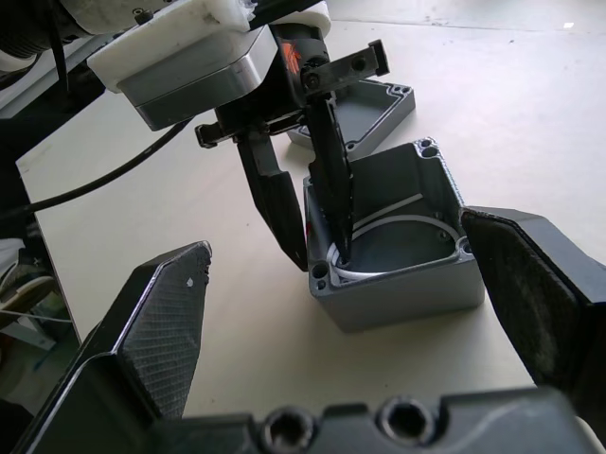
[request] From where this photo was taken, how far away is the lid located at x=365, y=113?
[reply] 29.9 cm
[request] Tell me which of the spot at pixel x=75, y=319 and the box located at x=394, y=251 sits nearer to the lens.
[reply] the box located at x=394, y=251
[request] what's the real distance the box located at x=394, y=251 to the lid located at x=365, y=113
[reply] 13.7 cm
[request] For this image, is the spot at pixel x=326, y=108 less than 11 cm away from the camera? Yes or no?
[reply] no
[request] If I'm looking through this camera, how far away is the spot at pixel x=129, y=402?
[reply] 6.4 cm
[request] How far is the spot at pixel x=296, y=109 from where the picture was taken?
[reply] 15.5 cm
